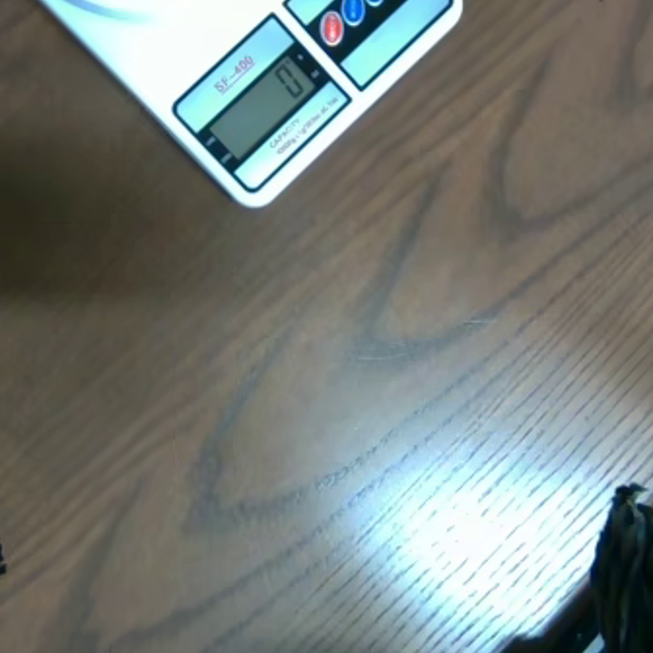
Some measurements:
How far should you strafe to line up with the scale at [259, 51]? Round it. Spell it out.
Two centimetres left.

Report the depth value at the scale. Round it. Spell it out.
Thirty centimetres.

